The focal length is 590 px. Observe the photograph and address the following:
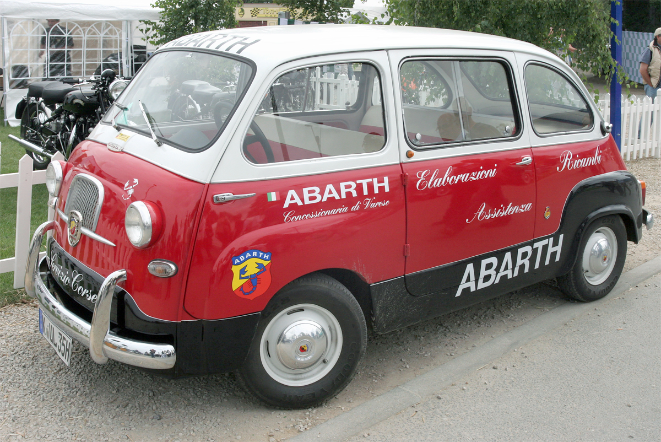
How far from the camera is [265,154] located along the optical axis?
2.98 meters

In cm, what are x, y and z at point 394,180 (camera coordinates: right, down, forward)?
(36, -23, 332)

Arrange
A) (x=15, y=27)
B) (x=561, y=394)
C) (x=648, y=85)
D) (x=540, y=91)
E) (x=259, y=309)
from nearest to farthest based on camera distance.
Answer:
(x=259, y=309) → (x=561, y=394) → (x=540, y=91) → (x=648, y=85) → (x=15, y=27)

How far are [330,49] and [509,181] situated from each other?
4.93 feet

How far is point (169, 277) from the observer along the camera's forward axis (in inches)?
107

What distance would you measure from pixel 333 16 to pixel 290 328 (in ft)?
29.0

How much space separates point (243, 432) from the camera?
3.05 m

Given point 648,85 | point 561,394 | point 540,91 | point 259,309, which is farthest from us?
point 648,85

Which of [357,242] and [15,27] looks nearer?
[357,242]

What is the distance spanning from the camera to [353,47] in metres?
3.27

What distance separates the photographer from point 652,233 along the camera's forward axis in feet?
21.1

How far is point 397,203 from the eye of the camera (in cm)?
333

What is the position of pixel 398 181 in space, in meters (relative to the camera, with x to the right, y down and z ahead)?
(0.39, -0.23, 3.33)

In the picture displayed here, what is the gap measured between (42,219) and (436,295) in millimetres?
4584

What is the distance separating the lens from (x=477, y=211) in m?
3.71

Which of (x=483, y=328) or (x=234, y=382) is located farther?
(x=483, y=328)

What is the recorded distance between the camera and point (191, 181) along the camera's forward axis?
279cm

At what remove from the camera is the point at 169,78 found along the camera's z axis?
3553 millimetres

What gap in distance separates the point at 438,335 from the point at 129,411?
7.03 feet

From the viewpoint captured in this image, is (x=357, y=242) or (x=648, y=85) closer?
(x=357, y=242)

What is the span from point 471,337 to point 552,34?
478cm

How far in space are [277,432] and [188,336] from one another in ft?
2.41

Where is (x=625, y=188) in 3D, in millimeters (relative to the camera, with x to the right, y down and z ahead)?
(2304, -256, 4570)
